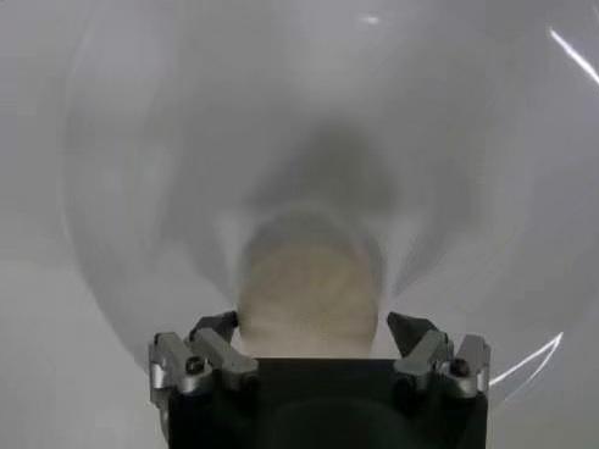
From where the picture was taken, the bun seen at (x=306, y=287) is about 236 millimetres away.
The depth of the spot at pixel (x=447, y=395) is 148 millimetres.
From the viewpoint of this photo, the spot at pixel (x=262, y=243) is 239 millimetres away.
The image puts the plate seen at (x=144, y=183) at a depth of 227 millimetres.
